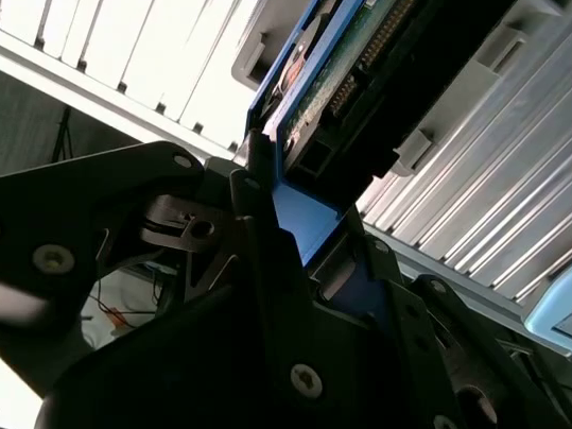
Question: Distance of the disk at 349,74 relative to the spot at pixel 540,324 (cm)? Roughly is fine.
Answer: It comes to 50 centimetres.

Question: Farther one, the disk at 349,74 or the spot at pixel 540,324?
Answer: The spot at pixel 540,324 lies farther out.

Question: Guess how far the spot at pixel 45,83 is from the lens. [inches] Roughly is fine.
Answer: The camera is 15 inches from the spot at pixel 45,83.

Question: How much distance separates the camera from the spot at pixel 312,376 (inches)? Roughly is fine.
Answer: Around 3 inches.

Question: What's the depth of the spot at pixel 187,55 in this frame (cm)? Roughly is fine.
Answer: Maybe 37 centimetres.

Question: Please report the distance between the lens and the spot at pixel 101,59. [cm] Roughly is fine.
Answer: It's roughly 37 centimetres from the lens.

